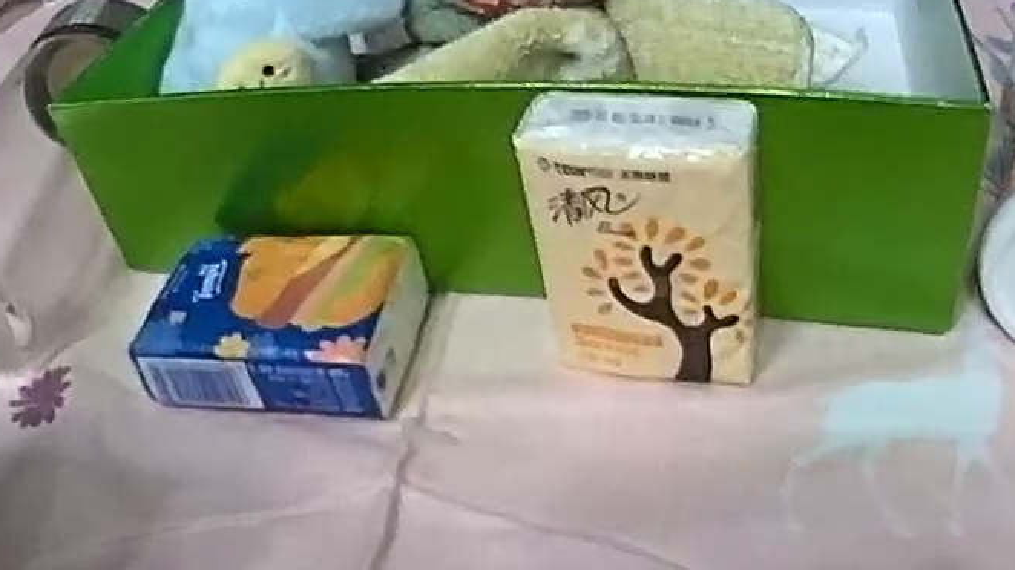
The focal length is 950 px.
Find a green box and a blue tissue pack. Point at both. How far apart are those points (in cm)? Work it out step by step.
Green box: at (319, 181), depth ≈ 26.4 cm
Blue tissue pack: at (281, 328), depth ≈ 24.6 cm
Offset in the image plane ≈ 4.3 cm
Depth offset = 26.4 - 24.6 = 1.8 cm
Straight-line distance = √(offset in the image plane² + depth offset²) = √(4.3² + 1.8²) = 4.7 cm
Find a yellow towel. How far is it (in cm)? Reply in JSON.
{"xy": [641, 29], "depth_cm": 23.6}
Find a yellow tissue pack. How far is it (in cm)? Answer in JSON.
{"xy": [647, 242], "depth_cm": 20.4}
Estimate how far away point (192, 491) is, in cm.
24.4
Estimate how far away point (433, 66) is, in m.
0.261
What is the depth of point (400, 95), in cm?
23.3
